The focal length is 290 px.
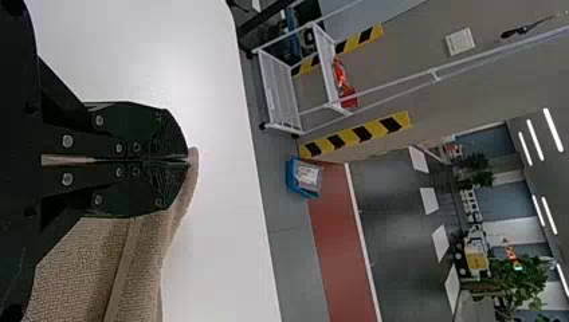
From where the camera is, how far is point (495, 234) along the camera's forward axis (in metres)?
11.607

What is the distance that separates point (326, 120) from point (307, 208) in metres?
0.640

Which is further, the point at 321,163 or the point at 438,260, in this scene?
the point at 438,260

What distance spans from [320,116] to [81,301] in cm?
191.9

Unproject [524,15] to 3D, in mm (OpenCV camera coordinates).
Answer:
(1208, -729, 1454)

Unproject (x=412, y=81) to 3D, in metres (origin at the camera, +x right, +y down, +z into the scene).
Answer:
(0.759, -0.466, 1.715)

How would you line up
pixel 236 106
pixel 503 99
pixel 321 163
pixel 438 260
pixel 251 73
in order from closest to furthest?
pixel 236 106
pixel 503 99
pixel 251 73
pixel 321 163
pixel 438 260

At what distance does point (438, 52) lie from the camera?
1668mm

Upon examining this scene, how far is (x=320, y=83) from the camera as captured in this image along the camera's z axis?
209.6 centimetres

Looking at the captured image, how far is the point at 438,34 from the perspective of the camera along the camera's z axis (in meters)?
1.678

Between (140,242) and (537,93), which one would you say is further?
(537,93)

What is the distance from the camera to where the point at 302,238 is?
192.6 centimetres

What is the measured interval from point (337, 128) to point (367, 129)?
0.654 ft

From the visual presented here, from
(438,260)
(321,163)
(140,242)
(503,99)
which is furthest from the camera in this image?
(438,260)

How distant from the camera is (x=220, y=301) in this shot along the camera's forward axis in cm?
30.9

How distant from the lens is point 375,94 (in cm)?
183.2

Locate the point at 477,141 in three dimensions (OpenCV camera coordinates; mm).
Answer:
(8057, -763, 12072)

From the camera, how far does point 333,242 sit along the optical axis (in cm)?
226.4

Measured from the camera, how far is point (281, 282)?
1627 mm

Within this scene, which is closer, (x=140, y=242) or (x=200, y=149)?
(x=140, y=242)

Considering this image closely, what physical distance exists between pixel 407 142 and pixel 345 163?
73.9 cm

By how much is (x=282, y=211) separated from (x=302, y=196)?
294 millimetres

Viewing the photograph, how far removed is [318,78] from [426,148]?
6.378 m
